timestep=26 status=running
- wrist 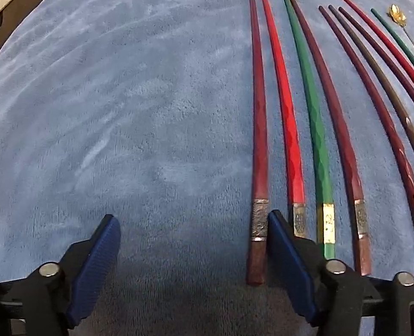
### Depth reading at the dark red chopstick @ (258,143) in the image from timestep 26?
~13.9 cm

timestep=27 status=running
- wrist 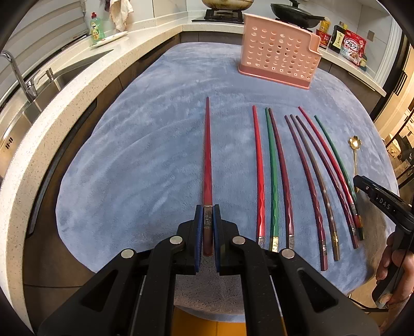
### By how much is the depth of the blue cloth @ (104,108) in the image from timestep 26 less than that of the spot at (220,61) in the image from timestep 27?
19.7 cm

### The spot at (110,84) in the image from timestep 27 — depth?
~28.6 cm

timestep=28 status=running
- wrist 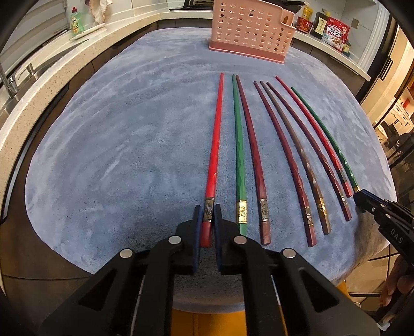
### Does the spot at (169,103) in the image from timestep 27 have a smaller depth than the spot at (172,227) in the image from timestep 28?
no

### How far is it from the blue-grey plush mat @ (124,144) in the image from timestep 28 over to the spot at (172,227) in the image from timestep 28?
~9.8 cm

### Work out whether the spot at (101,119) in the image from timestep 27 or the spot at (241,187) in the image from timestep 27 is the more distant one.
the spot at (101,119) in the image from timestep 27

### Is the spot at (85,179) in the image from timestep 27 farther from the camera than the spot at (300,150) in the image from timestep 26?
yes

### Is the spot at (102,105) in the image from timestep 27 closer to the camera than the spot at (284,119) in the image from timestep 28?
no

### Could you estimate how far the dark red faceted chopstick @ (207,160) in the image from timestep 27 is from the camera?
~18.7 cm

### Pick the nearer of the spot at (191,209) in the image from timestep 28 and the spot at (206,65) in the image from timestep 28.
the spot at (191,209) in the image from timestep 28

